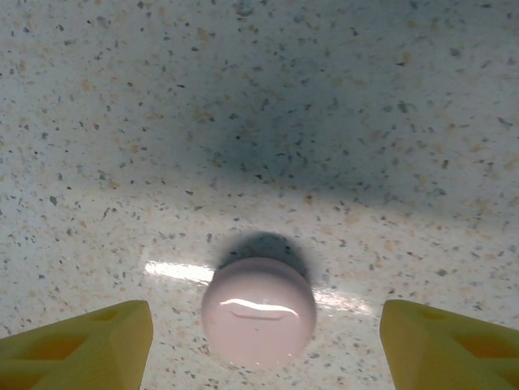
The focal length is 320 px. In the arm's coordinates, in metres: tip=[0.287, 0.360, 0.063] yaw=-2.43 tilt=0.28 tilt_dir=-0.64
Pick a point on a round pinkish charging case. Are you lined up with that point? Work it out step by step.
Round pinkish charging case: pixel (258, 304)
Going straight down, the gripper lands at: (270, 268)
Gap right in the image ≈ -0.005 m
Gap up in the image ≈ -0.013 m
Image right, in the arm's axes = (cos(yaw), sin(yaw)) = (cos(-2.43), sin(-2.43)) = (-0.757, -0.653)
Image up, in the arm's axes = (-sin(yaw), cos(yaw)) = (0.653, -0.757)
Move = gap right * image right + gap up * image up = -0.005 * (-0.757, -0.653) + (-0.013) * (0.653, -0.757) = (-0.005, 0.013) m
New position = tip + move = (0.287, 0.360) + (-0.005, 0.013) = (0.282, 0.373) m
Distance to move = sqrt((-0.005)^2 + 0.013^2) = 0.014 m
Lined up (within 0.02 m)? 0.014 < 0.02, so yes
